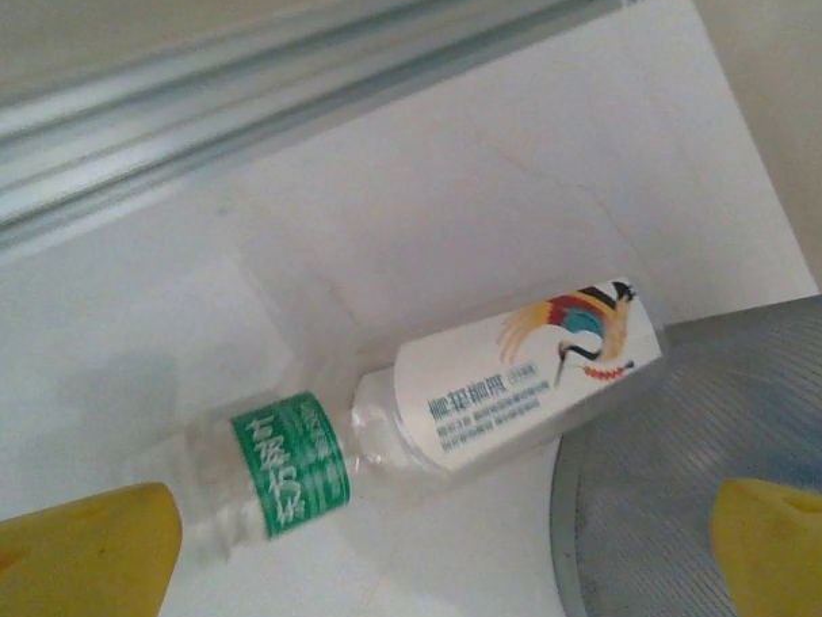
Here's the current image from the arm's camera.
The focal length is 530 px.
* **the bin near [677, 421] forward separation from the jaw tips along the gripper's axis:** 11.1 centimetres
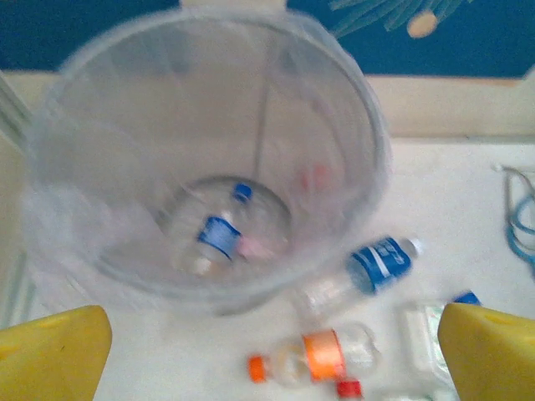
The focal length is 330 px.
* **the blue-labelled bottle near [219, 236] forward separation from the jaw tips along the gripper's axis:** 30.5 centimetres
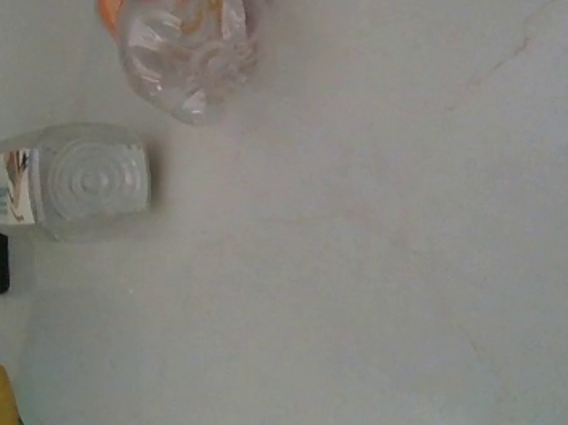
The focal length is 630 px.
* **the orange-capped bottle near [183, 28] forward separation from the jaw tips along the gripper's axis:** 18.4 centimetres
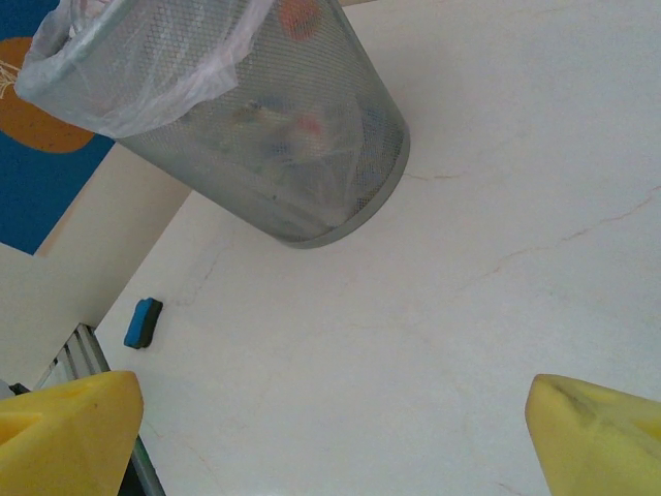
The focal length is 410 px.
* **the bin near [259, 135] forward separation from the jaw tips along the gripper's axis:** 26.6 centimetres
